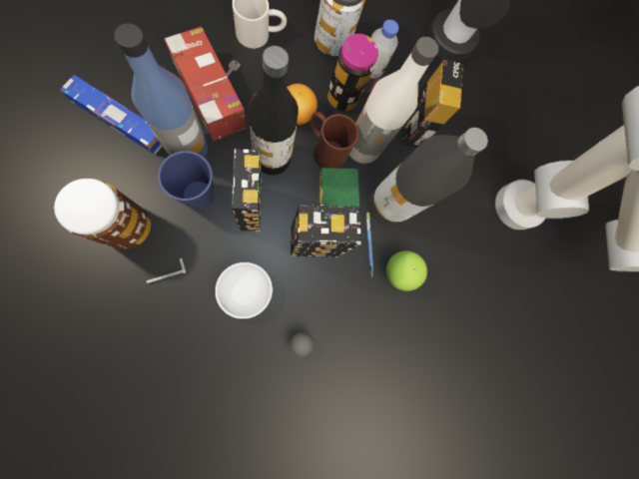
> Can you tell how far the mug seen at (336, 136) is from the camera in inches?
27.6 inches
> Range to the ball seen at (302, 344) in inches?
24.1 inches
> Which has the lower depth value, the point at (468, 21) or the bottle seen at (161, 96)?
the bottle seen at (161, 96)
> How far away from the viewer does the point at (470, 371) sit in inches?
27.3 inches
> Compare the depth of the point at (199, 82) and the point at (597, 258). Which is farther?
the point at (597, 258)
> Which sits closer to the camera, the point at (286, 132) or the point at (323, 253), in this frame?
the point at (286, 132)
